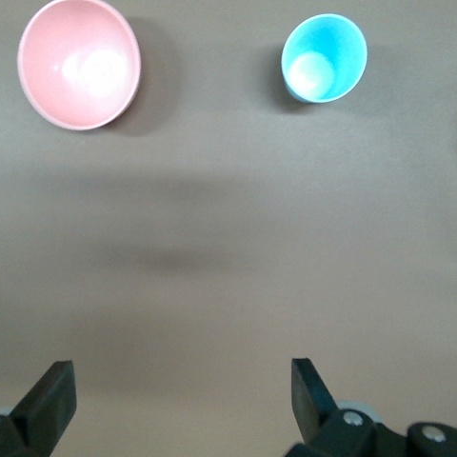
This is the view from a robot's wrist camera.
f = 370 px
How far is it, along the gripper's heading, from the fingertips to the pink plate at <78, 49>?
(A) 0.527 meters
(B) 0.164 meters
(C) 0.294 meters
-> C
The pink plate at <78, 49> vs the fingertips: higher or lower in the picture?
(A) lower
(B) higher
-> B
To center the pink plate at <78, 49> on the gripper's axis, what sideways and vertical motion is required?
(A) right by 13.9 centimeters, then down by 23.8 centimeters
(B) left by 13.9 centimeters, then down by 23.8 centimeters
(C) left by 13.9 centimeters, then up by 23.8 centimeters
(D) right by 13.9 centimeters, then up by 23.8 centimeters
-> C
